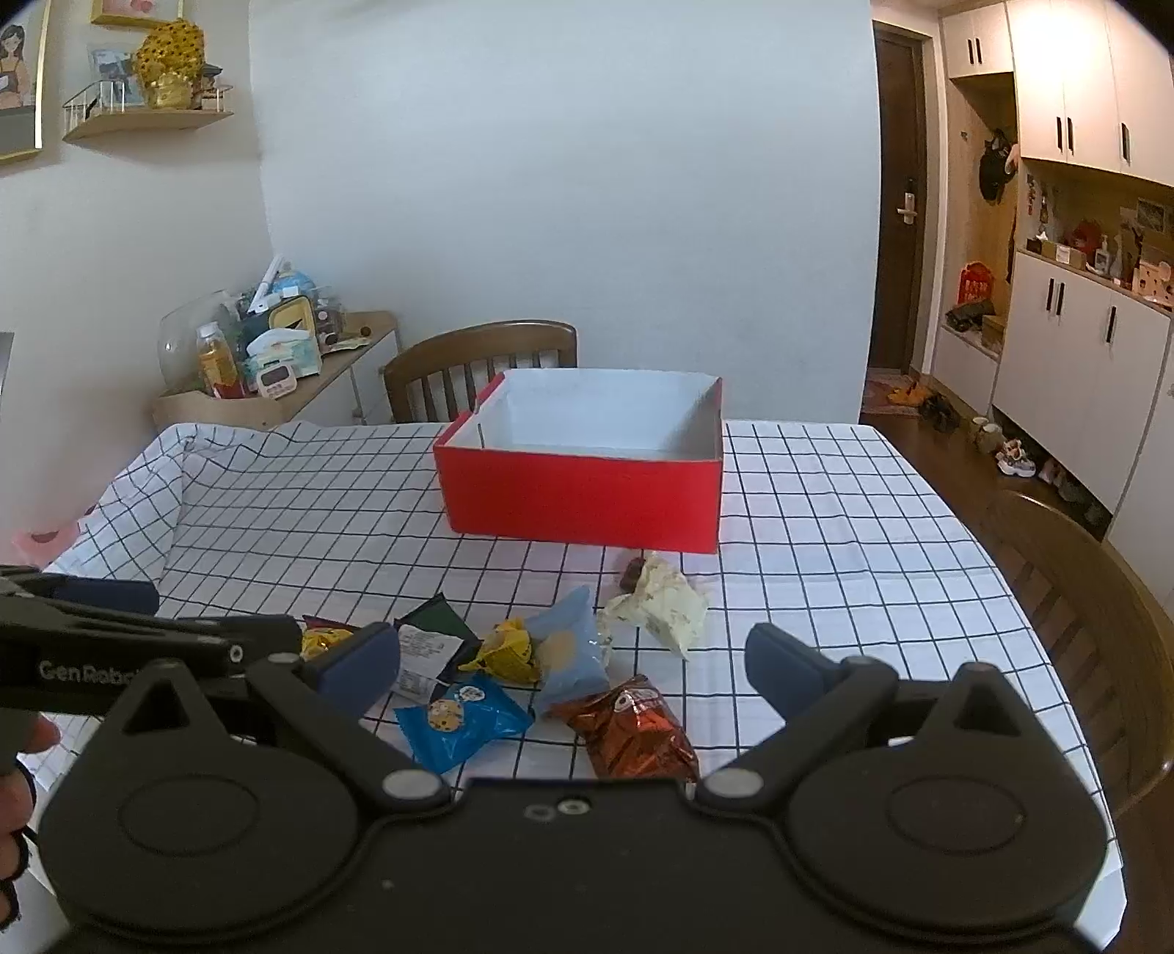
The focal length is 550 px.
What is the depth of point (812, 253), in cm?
118.5
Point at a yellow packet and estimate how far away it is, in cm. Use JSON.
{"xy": [507, 650], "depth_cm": 39.0}
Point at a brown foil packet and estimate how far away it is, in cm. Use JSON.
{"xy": [633, 737], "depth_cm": 31.1}
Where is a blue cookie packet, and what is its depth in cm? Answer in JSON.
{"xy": [475, 713], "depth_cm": 35.0}
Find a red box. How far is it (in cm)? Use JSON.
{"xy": [588, 425], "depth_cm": 70.2}
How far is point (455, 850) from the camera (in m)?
0.05
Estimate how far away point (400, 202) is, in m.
1.18
